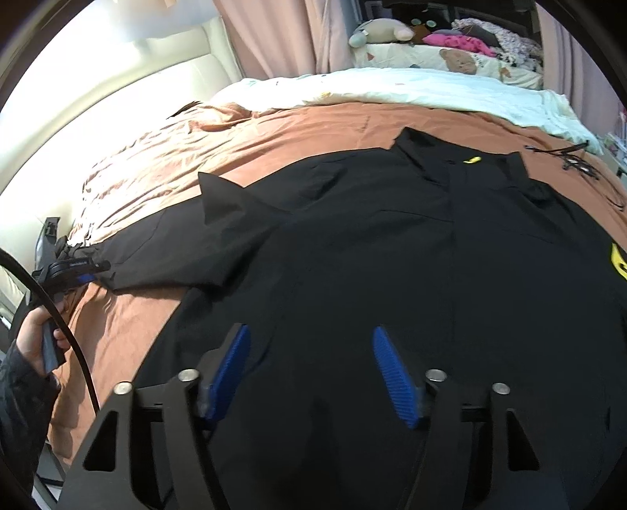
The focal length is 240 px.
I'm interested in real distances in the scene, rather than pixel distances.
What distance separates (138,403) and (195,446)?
0.110 feet

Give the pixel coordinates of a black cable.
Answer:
(74, 345)

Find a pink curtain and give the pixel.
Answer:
(274, 39)

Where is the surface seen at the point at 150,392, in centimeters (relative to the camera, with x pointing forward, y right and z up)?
(6.3, -5.8, -4.6)

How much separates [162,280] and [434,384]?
0.946 ft

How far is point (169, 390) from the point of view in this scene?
0.060m

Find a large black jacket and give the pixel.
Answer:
(372,243)

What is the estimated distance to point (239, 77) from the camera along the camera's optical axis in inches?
47.93

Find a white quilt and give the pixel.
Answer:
(392, 90)

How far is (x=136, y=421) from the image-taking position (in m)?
0.049

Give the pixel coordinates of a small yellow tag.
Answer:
(472, 159)

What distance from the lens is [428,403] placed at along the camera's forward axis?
6.1 centimetres

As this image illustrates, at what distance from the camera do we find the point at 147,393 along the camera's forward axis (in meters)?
0.062

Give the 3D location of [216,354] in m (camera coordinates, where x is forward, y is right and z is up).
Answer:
(0.085, -0.037, -0.036)

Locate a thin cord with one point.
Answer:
(575,159)

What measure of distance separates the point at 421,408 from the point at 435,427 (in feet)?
0.037

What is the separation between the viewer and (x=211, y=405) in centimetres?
6.1

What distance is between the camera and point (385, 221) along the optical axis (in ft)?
0.776

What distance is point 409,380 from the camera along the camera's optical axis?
7.2 cm
